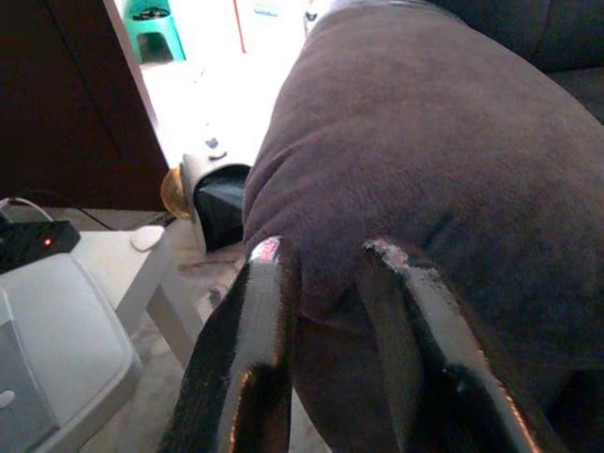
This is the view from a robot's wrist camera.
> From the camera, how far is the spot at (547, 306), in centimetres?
Somewhere near 16.7 cm.
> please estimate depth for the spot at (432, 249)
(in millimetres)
Its depth is about 167 mm.
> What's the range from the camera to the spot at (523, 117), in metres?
Roughly 0.203 m.
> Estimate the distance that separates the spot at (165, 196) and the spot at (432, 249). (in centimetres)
They're about 92.4 cm apart.
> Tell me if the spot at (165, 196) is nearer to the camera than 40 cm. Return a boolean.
false
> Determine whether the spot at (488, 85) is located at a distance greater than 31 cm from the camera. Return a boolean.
false
